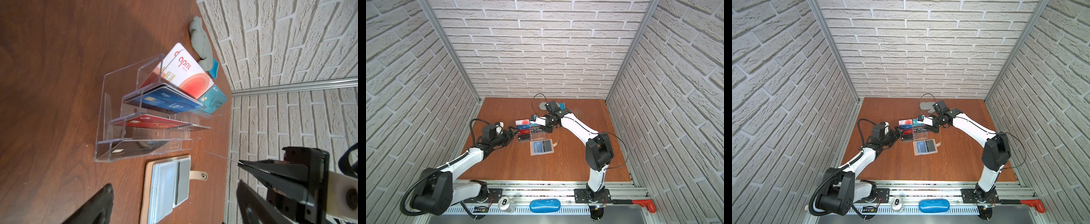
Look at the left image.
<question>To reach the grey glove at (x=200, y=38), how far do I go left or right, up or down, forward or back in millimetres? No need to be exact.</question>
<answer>The grey glove at (x=200, y=38) is 74mm right, 113mm up and 349mm forward.</answer>
